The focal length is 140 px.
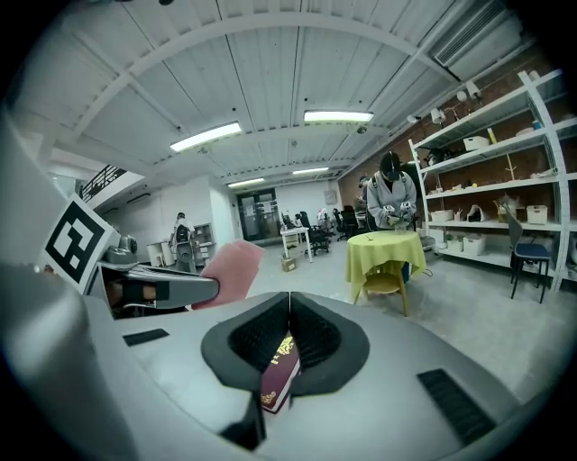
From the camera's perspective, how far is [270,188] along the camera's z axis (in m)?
4.903

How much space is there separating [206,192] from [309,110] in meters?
3.458

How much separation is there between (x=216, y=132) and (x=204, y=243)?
3.005 m

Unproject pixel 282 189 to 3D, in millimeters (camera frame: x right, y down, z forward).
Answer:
(-293, -1328, 4928)

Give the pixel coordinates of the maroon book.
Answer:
(279, 377)

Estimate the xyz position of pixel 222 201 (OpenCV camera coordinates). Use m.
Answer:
(-2.323, -0.827, 4.331)

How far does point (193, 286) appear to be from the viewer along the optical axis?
0.120m

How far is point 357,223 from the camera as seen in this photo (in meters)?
3.368

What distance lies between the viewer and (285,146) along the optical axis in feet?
10.621

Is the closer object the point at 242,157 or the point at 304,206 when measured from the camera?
the point at 242,157

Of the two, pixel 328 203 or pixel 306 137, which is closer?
pixel 306 137

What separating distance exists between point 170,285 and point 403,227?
1.414 m

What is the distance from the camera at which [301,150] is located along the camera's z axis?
360.2cm

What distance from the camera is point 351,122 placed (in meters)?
2.396

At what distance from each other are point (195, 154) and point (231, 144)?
0.864 m

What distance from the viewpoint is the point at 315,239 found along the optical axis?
3.451 meters

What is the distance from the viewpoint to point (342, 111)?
1.645 metres

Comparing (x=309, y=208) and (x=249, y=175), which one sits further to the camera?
(x=309, y=208)
